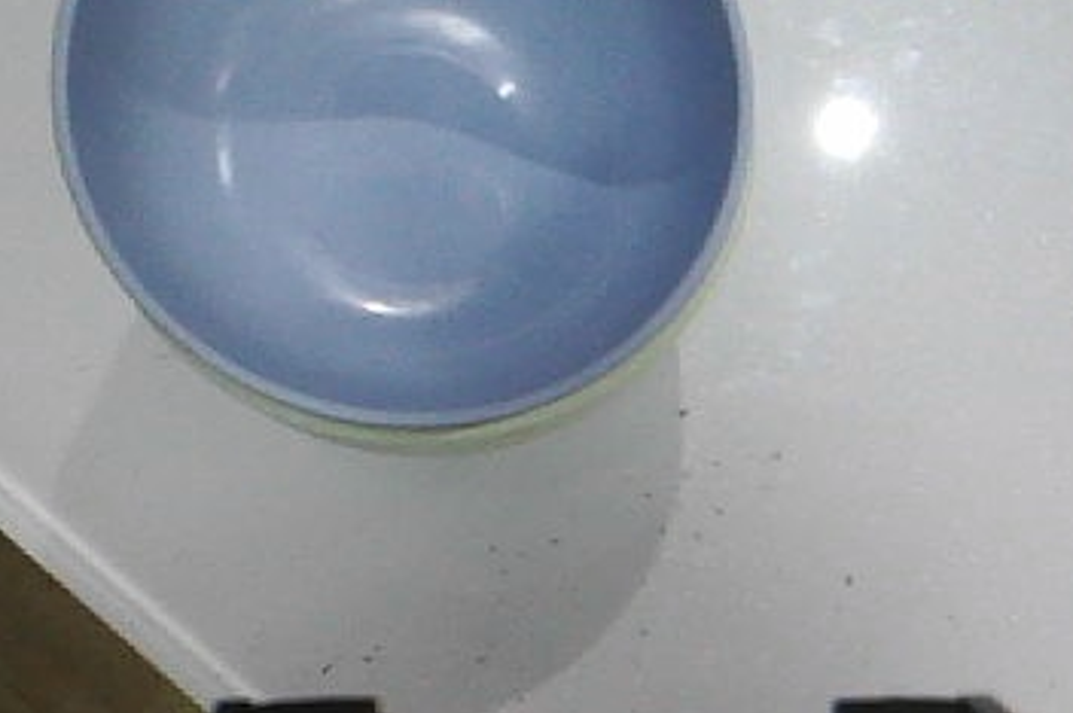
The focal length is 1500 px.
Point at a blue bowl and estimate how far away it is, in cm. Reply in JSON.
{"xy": [403, 77], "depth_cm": 35.1}
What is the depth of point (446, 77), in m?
0.353
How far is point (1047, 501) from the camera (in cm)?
34.1
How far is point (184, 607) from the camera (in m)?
0.334
